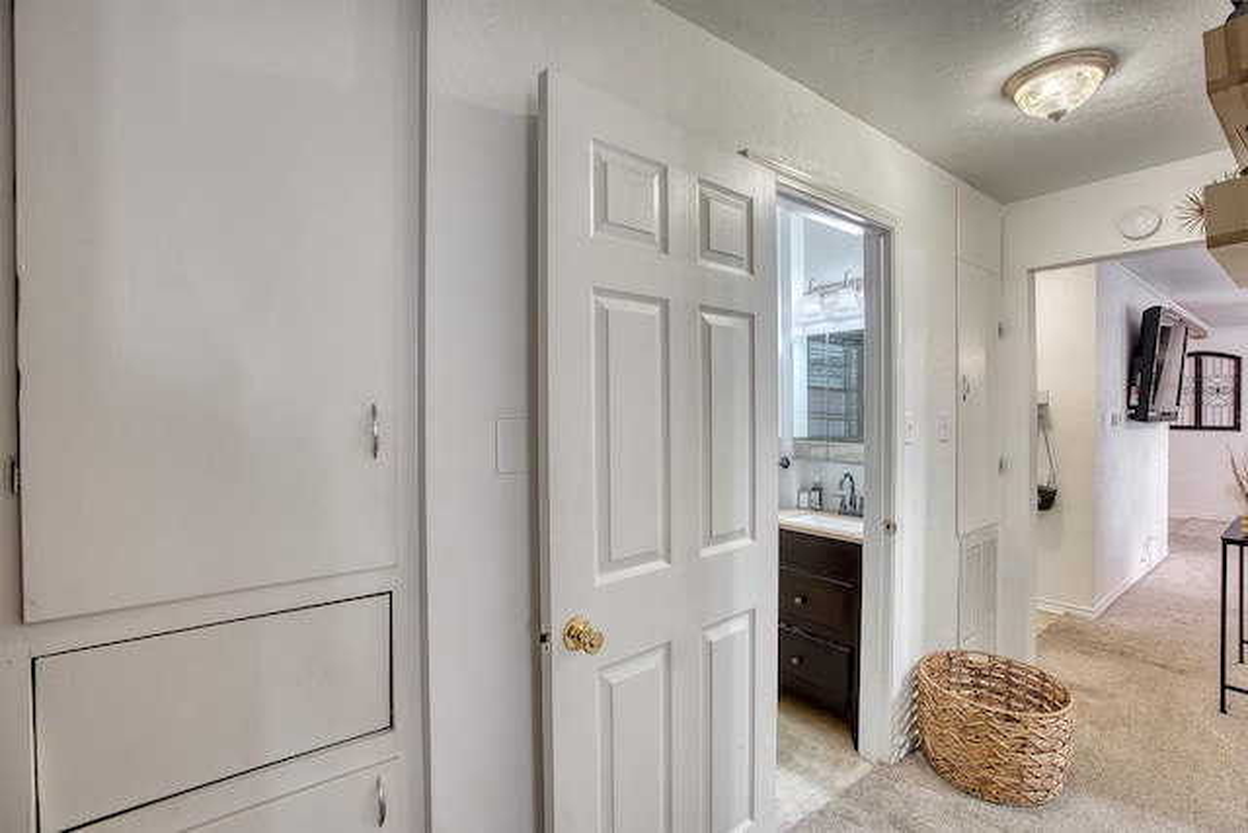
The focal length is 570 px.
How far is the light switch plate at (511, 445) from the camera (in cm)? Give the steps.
Opposite edges: (511, 417), (511, 475)
Physical size ~ 12.2 cm
Size in pixels = 475 - 417 = 58 px
Depth = focal length * physical size / size in pixels = 570 * 12.2 / 58 = 119.9 cm
